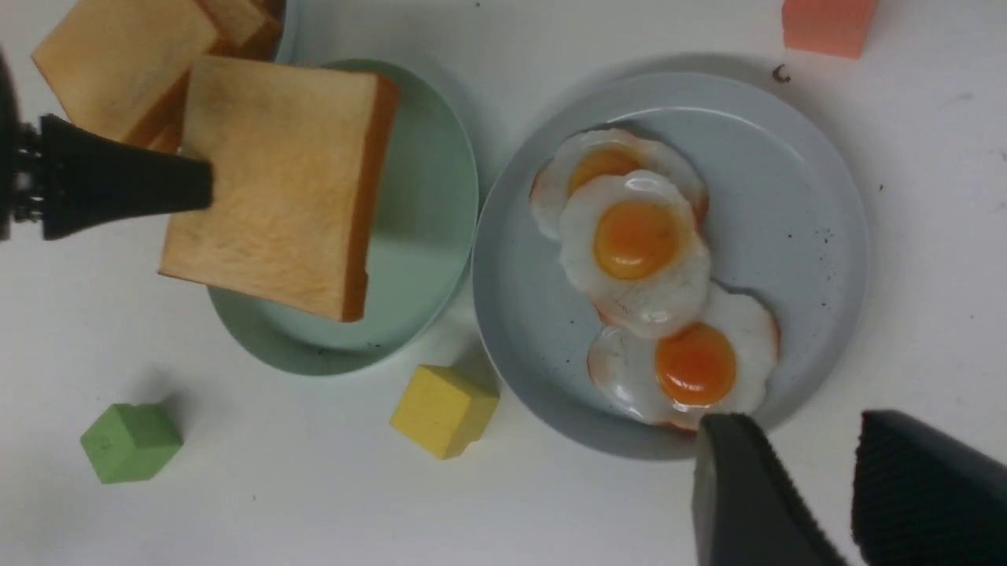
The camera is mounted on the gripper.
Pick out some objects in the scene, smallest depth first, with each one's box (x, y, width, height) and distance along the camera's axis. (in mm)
fried egg: [588, 285, 192, 146], 327 mm
gray plate: [473, 73, 397, 386], 333 mm
fried egg: [559, 171, 153, 168], 337 mm
yellow block: [390, 366, 108, 93], 349 mm
fried egg: [529, 129, 180, 112], 367 mm
green plate: [208, 60, 271, 316], 405 mm
green block: [80, 404, 103, 80], 420 mm

